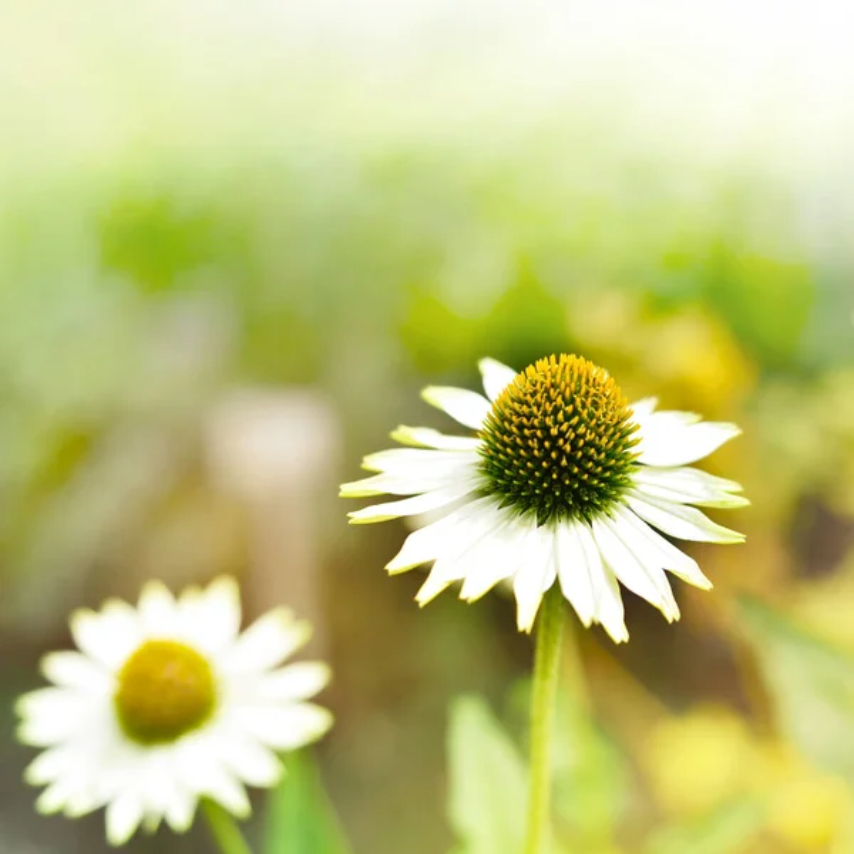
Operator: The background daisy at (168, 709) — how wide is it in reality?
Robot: 0.079m
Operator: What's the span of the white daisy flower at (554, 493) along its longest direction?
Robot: 0.085m
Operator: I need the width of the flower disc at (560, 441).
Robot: 0.033m
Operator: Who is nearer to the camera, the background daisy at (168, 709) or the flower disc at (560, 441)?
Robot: the flower disc
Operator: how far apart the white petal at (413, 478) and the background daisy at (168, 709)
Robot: 0.102m
